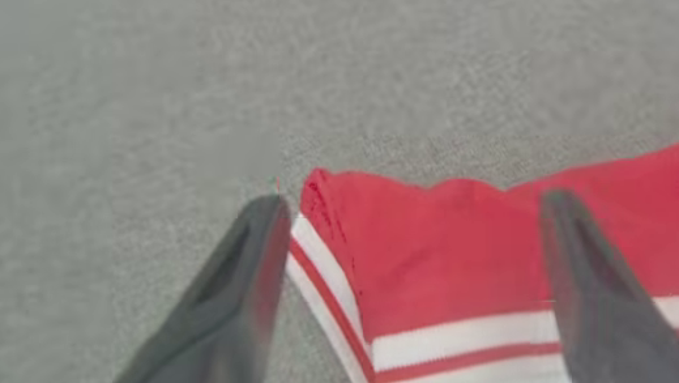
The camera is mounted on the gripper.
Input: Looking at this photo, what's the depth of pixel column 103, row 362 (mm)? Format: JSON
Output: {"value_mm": 227}
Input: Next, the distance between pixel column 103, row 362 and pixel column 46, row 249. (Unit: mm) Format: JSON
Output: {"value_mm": 54}
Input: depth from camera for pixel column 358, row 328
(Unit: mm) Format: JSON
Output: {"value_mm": 202}
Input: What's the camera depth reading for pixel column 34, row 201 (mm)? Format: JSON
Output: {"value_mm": 268}
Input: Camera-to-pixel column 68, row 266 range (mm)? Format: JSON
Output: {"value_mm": 249}
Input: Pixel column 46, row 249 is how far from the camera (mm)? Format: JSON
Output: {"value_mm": 255}
